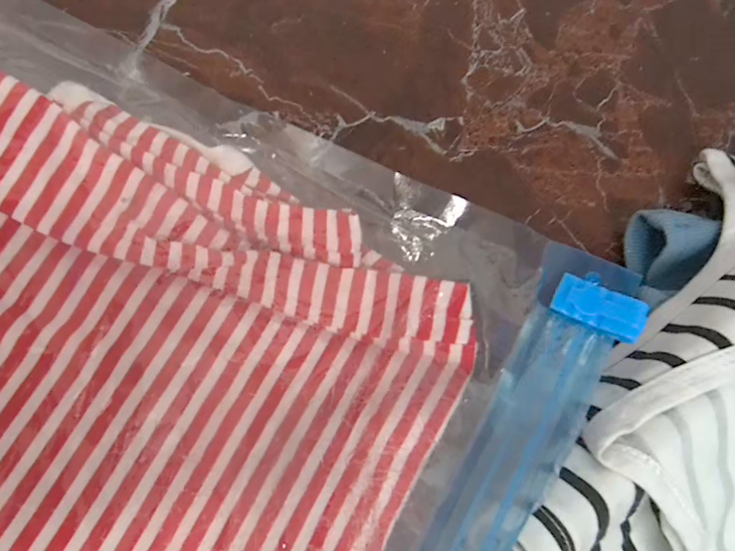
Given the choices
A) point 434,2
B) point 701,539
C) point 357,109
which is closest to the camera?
point 701,539

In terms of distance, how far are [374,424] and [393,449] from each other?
11mm

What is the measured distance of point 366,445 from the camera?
24.5 centimetres

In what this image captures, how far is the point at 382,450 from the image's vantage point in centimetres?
24.7

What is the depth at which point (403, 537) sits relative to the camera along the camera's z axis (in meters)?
0.251

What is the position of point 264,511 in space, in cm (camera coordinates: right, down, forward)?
(-3.7, 7.7, 22.5)

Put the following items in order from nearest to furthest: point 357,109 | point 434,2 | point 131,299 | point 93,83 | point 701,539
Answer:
point 131,299, point 701,539, point 93,83, point 357,109, point 434,2

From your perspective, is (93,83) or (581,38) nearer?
(93,83)

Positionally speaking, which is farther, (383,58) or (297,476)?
(383,58)

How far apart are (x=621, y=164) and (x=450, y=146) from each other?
88 millimetres

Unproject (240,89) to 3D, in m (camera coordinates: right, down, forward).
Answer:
(-0.060, -0.078, 0.304)

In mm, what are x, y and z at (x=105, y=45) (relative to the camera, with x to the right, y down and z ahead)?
(-118, -96, 290)

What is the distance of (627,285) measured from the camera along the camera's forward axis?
11.12 inches

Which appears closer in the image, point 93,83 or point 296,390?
point 296,390

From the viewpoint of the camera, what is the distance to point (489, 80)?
349 mm

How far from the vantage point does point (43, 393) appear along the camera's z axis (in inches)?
8.29

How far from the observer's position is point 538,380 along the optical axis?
0.262 metres

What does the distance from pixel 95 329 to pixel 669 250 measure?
239 millimetres

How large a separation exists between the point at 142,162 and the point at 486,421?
0.520ft

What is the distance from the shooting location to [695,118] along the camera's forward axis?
0.380 metres

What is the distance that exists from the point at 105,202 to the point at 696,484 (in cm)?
23.3

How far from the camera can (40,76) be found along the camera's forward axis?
27.1cm

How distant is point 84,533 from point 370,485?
10.1 centimetres
